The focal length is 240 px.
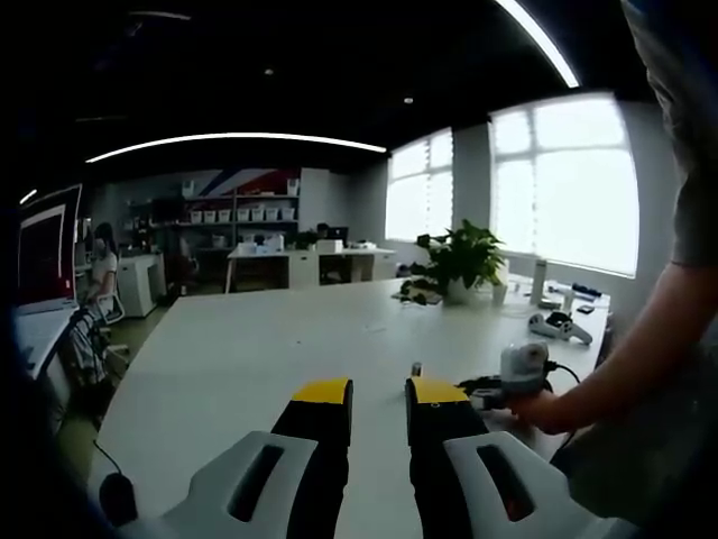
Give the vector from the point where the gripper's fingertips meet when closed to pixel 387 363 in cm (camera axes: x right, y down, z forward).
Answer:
(3.3, 15.1, 38.4)

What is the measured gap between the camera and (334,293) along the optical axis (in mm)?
1093

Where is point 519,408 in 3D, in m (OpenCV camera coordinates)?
(0.210, 0.193, 0.253)

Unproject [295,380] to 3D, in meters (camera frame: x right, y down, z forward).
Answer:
(-0.156, 0.210, 0.419)

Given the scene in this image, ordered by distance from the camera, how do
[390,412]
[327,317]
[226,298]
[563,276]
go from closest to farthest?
[390,412], [327,317], [226,298], [563,276]

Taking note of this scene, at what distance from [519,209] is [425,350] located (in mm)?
2502

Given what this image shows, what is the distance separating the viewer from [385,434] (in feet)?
0.967

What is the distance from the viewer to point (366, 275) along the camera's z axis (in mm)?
3424

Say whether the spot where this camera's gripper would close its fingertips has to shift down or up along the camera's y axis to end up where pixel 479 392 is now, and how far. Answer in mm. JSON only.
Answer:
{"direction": "down", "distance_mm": 147}

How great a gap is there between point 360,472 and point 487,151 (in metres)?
3.246

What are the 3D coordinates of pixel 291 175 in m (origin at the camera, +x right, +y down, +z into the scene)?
(-1.744, -2.059, 4.460)

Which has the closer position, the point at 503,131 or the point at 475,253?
the point at 475,253

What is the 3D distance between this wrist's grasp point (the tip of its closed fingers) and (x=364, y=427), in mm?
260

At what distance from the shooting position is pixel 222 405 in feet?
0.984

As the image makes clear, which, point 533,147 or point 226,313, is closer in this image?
point 226,313

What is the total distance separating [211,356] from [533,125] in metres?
3.338

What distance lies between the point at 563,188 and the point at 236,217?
509.7cm

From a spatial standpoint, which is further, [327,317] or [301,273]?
[301,273]

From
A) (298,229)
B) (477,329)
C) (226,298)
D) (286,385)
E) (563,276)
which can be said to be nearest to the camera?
(286,385)

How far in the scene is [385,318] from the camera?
799 mm

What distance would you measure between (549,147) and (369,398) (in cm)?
292.2

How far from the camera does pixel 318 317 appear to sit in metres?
0.776

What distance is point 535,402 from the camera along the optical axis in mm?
236

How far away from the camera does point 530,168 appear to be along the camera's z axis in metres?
2.094

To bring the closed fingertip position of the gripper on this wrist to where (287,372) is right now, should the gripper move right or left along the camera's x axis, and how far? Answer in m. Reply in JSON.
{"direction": "left", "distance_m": 0.179}

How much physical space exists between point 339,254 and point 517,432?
285.8cm

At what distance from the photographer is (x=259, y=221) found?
13.526 ft
